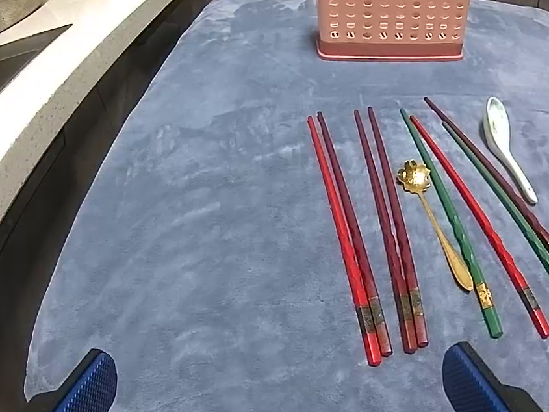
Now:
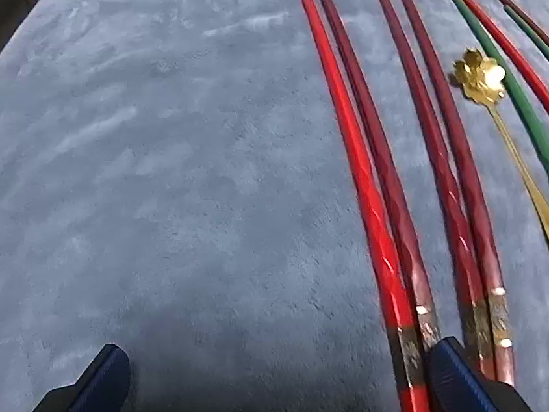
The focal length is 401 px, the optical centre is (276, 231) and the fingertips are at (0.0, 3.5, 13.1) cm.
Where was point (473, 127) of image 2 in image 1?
[407, 207]
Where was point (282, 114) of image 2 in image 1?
[301, 208]
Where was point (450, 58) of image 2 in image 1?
[398, 167]
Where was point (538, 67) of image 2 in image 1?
[458, 163]
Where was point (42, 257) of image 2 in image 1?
[167, 284]
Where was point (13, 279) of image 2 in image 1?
[148, 297]
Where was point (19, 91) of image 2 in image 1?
[133, 187]
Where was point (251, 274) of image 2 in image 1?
[287, 286]
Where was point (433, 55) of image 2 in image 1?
[387, 166]
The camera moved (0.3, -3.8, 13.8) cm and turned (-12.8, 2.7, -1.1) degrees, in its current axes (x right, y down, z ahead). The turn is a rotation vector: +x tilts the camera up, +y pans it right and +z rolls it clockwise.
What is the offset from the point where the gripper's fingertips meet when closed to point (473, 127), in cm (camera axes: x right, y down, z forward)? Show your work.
Same point in image 1: (407, 207)
Lens distortion: too large to triangulate
Depth ≈ 15.5 cm
Right of the camera ≈ 8.6 cm
Down from the camera ≈ -4.5 cm
Offset = (right, down, depth) - fingertips = (8.6, -4.5, 15.5) - (0.0, 3.5, 13.1) = (8.6, -8.0, 2.4) cm
Between the fingers? no
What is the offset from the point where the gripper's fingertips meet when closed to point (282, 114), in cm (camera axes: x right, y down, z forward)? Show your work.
Same point in image 1: (301, 208)
Lens distortion: small
Without the rotation = (301, 208) rotated by (12.8, -2.7, 1.1) degrees = (284, 116)
Shift in x = 284 - 282 = 2 px, too small to triangulate
Depth ≈ 16.2 cm
Right of the camera ≈ 0.3 cm
Down from the camera ≈ -4.9 cm
Offset = (right, down, depth) - fingertips = (0.3, -4.9, 16.2) - (0.0, 3.5, 13.1) = (0.3, -8.4, 3.1) cm
Between the fingers? no
